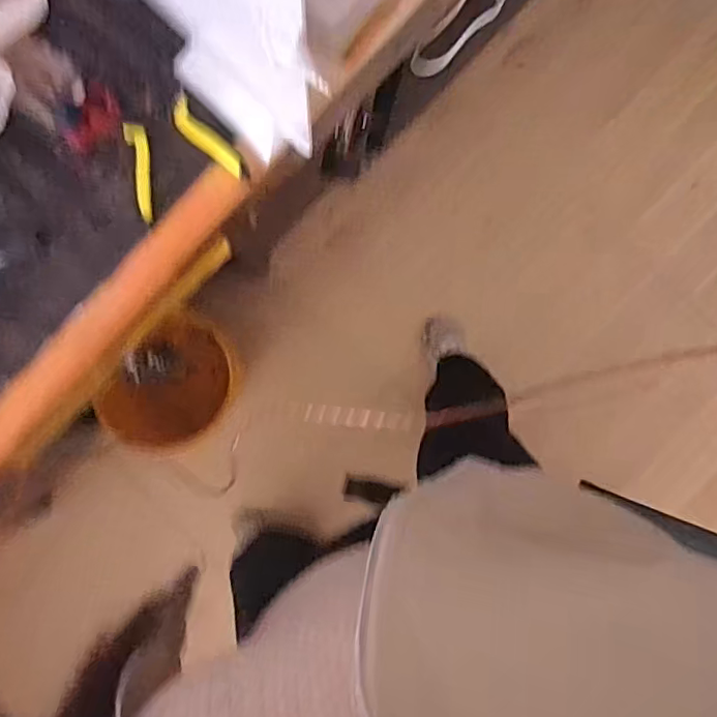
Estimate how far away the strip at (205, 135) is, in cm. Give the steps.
Edges: (174, 103), (244, 178)
True size ≈ 10.5 cm
Apparent size = √((244 − 174)² + (178 − 103)²) = 103 px
Focal length ≈ 580 px
Distance = focal length × true size / apparent size = 580 × 10.5 / 103 = 59.1 cm
